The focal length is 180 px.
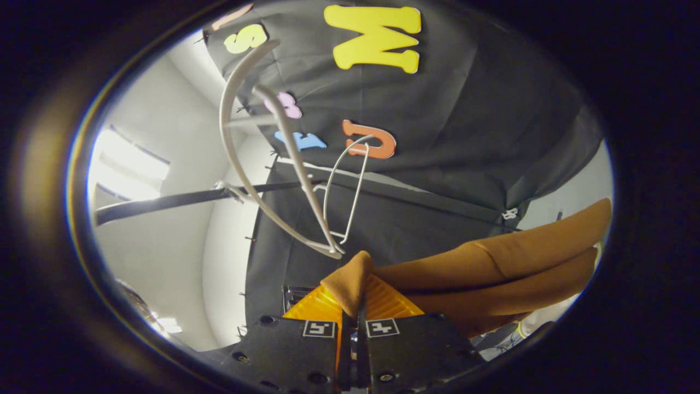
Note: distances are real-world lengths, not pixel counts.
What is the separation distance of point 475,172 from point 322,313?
989 mm

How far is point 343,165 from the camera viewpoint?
1.134 metres

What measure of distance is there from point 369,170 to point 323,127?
1.392 ft

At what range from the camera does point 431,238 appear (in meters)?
1.037

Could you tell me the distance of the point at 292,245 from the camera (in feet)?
4.371

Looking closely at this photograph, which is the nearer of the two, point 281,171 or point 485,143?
point 485,143

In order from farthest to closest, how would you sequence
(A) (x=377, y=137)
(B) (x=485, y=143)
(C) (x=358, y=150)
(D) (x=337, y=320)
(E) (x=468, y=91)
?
(C) (x=358, y=150)
(A) (x=377, y=137)
(B) (x=485, y=143)
(E) (x=468, y=91)
(D) (x=337, y=320)

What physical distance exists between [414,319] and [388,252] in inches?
43.45

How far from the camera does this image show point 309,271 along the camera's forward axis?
4.296 ft

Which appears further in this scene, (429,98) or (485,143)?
(485,143)

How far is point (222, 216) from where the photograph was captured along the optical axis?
6.537 feet

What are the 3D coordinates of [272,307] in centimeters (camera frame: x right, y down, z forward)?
(-77.3, 118.0, 129.7)

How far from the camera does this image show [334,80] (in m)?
0.516

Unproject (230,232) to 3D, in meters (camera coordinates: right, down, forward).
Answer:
(-1.620, 0.470, 1.914)

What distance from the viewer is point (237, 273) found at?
1700 millimetres

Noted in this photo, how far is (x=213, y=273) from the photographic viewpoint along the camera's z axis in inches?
66.63

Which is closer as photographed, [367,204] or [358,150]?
[358,150]

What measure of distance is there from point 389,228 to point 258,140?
223.0 cm

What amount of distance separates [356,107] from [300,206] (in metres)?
0.890

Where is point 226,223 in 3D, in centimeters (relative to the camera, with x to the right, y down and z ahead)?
(-171.9, 34.6, 195.8)

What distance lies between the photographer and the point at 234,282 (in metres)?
1.654

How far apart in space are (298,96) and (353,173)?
0.674 meters

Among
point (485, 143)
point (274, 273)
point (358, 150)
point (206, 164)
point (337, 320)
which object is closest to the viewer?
point (337, 320)
